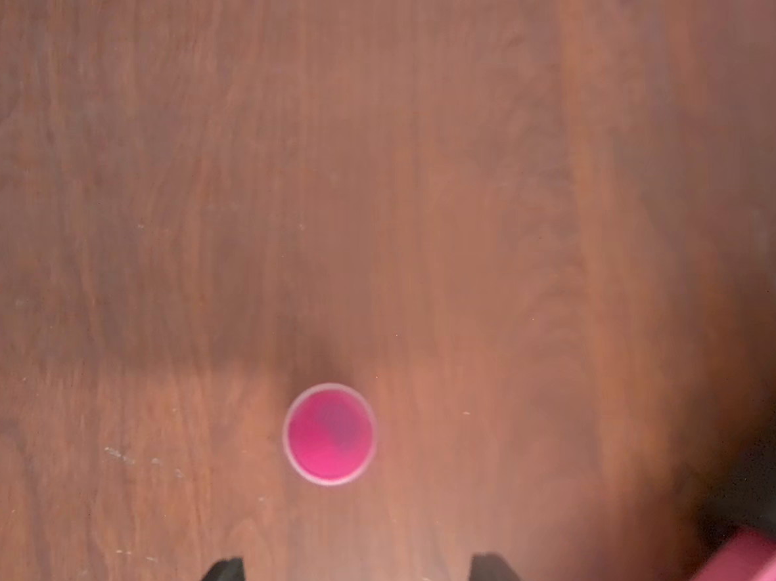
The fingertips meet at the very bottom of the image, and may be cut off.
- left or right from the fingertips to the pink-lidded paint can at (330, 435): left
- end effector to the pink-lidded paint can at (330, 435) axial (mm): 58
